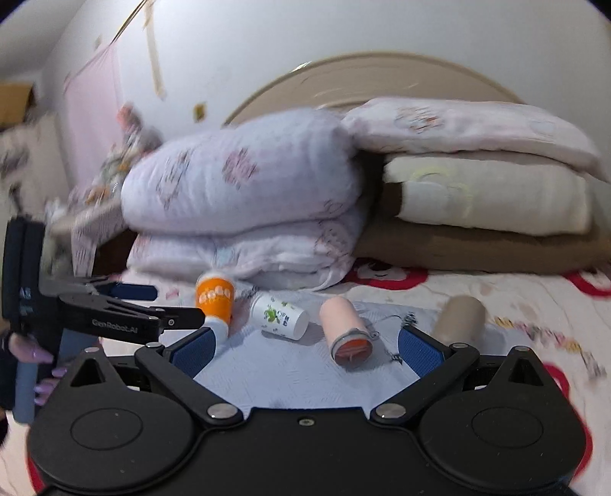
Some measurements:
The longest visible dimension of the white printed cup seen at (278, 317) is 0.10 m.
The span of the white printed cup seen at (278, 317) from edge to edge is 0.06 m.
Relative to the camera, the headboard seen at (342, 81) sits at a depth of 0.82 m.
